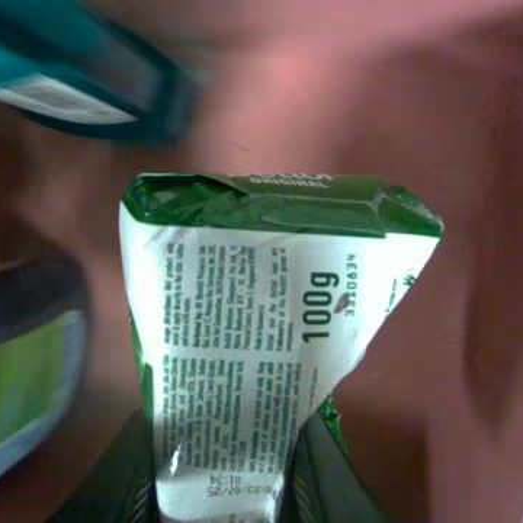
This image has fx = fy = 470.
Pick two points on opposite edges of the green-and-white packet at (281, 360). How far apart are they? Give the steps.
Physical size ≈ 5.2 cm
Endpoints: (281, 175), (281, 490)
Size in pixels = 490 − 175 = 315 px
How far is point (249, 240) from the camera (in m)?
0.066
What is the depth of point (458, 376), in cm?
17.3
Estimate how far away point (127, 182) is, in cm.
20.0
